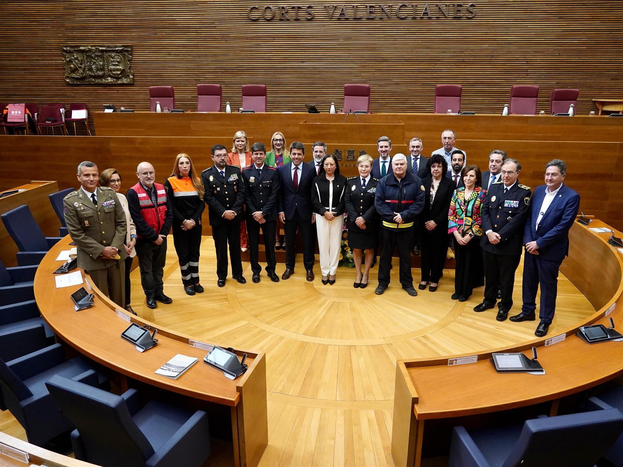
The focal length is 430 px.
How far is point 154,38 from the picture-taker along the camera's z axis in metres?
9.51

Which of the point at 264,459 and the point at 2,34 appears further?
the point at 2,34

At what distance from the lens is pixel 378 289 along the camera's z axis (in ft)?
15.7

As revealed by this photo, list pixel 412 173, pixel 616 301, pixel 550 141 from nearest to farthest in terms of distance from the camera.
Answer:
pixel 616 301 → pixel 412 173 → pixel 550 141

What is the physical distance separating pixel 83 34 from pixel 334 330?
9372mm

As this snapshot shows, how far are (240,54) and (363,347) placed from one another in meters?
7.64

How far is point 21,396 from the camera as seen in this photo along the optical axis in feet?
8.13

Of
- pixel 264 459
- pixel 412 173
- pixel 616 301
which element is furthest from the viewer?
pixel 412 173

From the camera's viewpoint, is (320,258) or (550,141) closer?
(320,258)

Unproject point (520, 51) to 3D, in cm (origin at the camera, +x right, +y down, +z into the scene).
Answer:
(420, -365, 866)

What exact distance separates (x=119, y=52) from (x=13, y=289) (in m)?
7.65

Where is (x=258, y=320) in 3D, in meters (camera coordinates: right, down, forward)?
(-0.51, 0.86, 4.25)

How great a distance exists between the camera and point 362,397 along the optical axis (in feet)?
10.4

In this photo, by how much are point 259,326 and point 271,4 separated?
24.4 feet

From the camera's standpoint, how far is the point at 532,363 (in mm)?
2433

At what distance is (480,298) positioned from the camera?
4713mm

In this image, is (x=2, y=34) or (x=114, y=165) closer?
(x=114, y=165)

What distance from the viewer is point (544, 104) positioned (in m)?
8.85

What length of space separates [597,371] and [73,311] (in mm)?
3358

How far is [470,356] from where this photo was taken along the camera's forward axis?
2460 millimetres

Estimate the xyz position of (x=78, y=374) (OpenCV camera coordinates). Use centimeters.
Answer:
(-148, 89, 277)

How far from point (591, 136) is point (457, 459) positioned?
6.36 meters

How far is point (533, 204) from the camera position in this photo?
3837 mm
